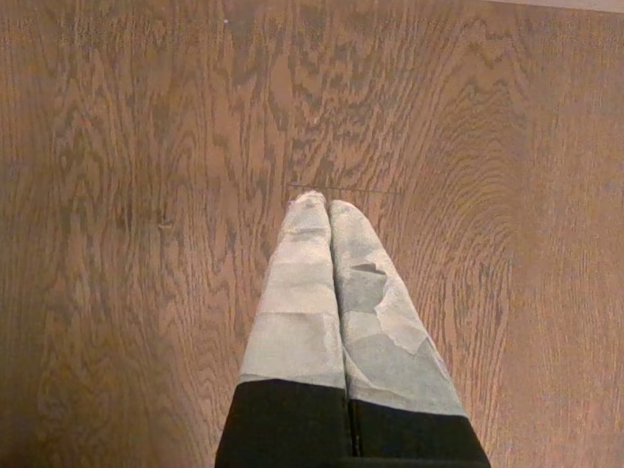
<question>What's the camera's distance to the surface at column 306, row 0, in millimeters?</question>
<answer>It's 564 mm away.</answer>
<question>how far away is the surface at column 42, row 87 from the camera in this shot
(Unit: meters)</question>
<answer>The camera is 0.543 m from the surface at column 42, row 87.</answer>
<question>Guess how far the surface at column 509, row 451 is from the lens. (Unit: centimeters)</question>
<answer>60.6 cm.</answer>
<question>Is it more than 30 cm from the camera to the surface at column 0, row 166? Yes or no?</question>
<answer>Yes.</answer>
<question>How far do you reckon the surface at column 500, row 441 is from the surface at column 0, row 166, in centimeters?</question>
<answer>I get 65.2 cm.</answer>
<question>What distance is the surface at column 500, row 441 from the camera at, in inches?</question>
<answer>Estimated at 23.8 in.</answer>
